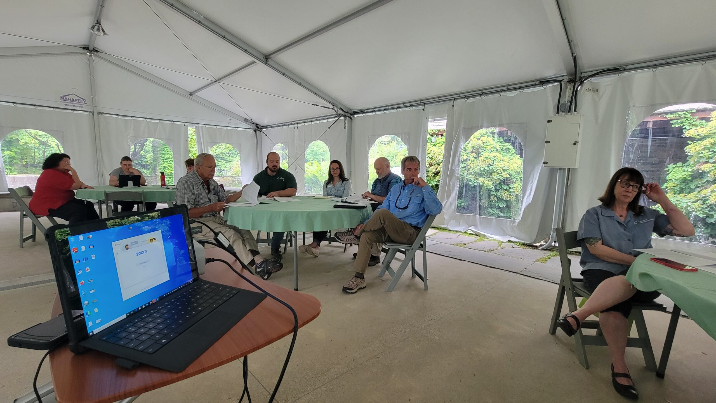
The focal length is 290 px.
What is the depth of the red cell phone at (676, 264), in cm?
120.1
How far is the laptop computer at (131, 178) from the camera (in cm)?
434.8
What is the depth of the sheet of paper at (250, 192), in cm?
266.6
